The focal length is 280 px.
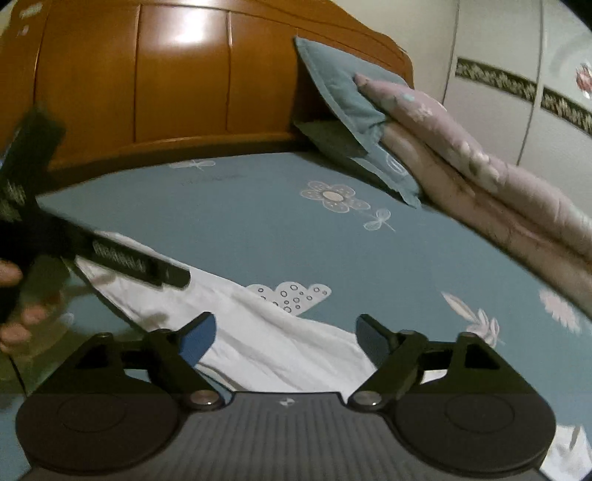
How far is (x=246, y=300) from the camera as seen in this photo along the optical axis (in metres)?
0.312

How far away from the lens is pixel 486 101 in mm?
1474

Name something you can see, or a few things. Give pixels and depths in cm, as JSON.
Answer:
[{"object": "sheet", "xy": [259, 222], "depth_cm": 46.7}]

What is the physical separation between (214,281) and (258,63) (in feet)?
2.224

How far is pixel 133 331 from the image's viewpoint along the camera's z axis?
0.814ft

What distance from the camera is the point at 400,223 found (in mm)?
548

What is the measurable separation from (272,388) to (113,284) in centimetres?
22.3

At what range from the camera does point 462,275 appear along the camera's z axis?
415 millimetres

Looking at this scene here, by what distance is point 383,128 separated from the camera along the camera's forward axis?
2.283 ft

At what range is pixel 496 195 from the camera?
52.2 cm

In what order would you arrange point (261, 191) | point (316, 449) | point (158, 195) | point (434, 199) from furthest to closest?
point (434, 199)
point (261, 191)
point (158, 195)
point (316, 449)

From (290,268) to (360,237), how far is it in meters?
0.163

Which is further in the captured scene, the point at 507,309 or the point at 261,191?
the point at 261,191

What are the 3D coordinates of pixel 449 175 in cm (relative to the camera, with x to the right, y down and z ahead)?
(42.2, -21.1, 61.3)

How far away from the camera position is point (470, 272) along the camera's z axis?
43.1cm

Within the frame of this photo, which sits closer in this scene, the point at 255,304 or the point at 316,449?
the point at 316,449

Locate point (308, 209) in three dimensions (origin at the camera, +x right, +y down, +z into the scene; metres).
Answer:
(0.038, -0.090, 0.534)

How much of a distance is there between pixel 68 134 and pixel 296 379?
679 mm
